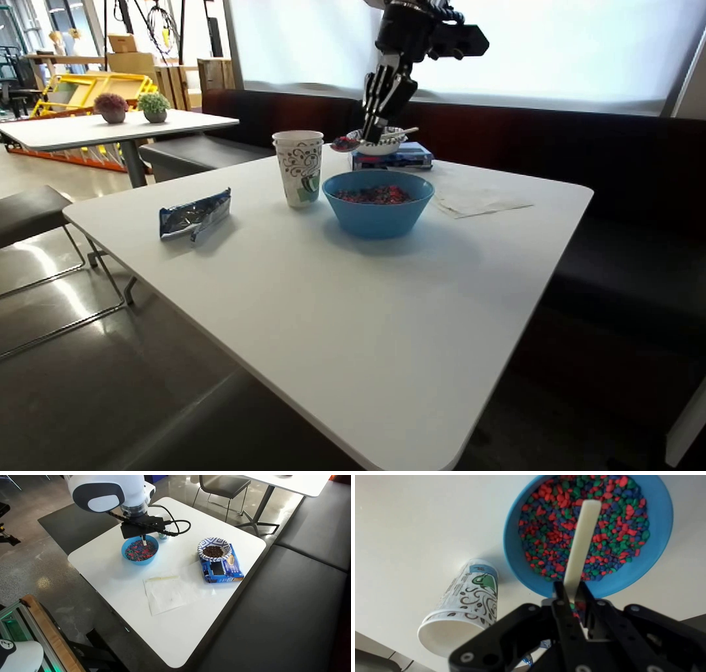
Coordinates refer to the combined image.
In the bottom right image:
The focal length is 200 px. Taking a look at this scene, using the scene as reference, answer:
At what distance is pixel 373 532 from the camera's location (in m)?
0.280

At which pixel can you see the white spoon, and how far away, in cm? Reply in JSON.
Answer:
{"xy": [583, 546], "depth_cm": 14.1}

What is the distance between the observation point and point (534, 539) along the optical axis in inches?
10.05

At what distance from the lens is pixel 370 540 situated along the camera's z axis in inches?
11.37

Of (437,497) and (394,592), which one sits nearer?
(437,497)

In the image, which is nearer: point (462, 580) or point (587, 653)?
point (587, 653)

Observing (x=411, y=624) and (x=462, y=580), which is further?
(x=411, y=624)

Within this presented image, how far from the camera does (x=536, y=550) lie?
263 mm

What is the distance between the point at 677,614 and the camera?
15.06 inches

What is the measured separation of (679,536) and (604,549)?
0.121 m

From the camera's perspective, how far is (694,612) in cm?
37.8

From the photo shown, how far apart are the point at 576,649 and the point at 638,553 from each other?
0.203 m

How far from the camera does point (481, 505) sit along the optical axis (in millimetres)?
254

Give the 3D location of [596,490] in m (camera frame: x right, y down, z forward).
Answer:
(0.067, -0.087, 0.208)

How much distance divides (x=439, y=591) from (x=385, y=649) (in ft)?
4.749

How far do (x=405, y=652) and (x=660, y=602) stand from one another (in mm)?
569

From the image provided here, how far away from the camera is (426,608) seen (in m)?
0.385

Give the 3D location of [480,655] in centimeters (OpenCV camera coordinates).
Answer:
(-2.1, 3.4, 8.4)
